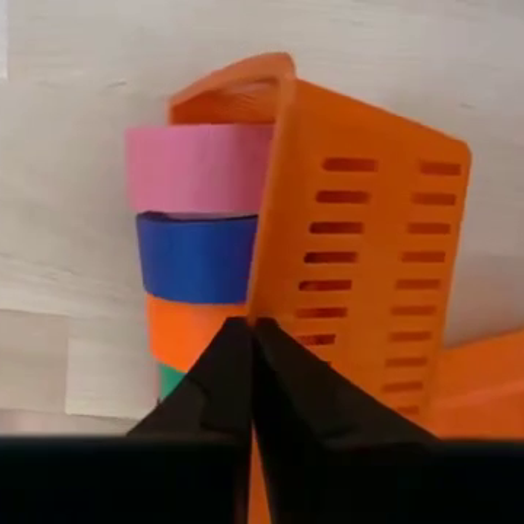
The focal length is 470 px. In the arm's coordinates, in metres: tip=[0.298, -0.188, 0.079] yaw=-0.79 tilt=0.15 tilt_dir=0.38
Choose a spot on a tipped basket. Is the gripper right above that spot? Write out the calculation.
Tipped basket: pixel (366, 249)
Where the gripper would land: (222, 257)
Gap right in the picture ~ 0.027 m
Gap up in the picture ~ 0.021 m
Picture right, in the arm's axes = (cos(yaw), sin(yaw)) = (cos(-0.79), sin(-0.79)) = (0.704, -0.710)
Picture up, in the arm's axes = (-sin(yaw), cos(yaw)) = (0.710, 0.704)
Move = gap right * picture right + gap up * picture up = 0.027 * (0.704, -0.710) + 0.021 * (0.710, 0.704) = (0.034, -0.004) m
Target = tip + move = (0.298, -0.188) + (0.034, -0.004) = (0.332, -0.192) m
Length of the move = sqrt(0.034**2 + (-0.004)**2) = 0.034 m
Lined up (within 0.02 m)? 0.034 >= 0.02, so no
